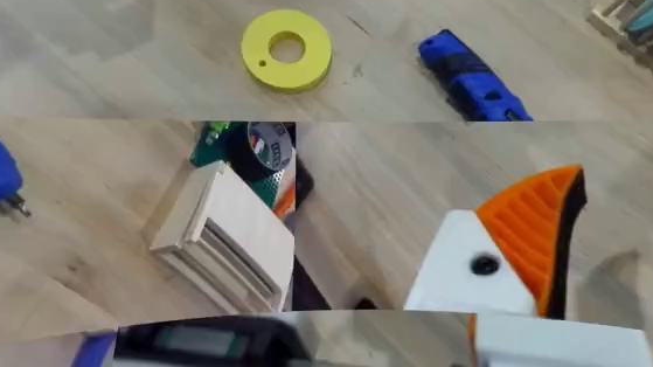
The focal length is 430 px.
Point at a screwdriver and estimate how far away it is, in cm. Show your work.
Pixel: (470, 80)
Opposite edges: (451, 104), (490, 68)
Size in pixels = sqrt((490 - 451)^2 + (104 - 68)^2) = 53 px
Real size ≈ 5.4 cm
Depth = focal length * real size / size in pixels = 430 * 5.4 / 53 = 43.8 cm
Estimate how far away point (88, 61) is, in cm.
40.5
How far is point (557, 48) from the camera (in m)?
0.518
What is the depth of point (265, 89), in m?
0.432
